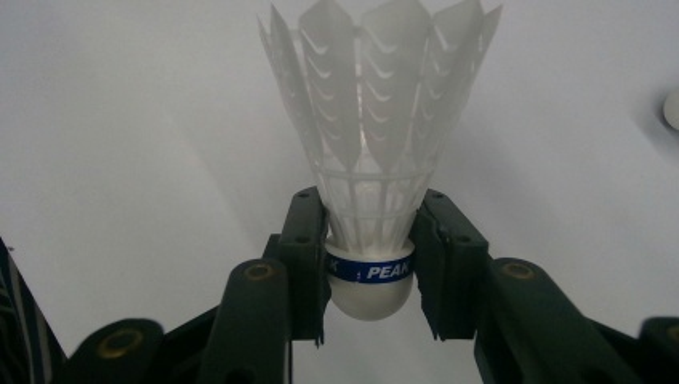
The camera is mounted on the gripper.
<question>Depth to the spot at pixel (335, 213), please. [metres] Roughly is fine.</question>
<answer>0.08 m.</answer>
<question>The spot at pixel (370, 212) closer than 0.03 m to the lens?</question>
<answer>No.</answer>
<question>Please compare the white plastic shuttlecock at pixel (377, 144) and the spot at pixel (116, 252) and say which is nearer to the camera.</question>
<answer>The white plastic shuttlecock at pixel (377, 144).</answer>
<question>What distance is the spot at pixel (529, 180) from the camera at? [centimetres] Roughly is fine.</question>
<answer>17 cm.</answer>
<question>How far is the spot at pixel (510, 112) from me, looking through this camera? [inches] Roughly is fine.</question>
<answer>7 in.</answer>
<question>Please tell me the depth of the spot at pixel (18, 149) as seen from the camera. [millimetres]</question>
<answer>174 mm.</answer>
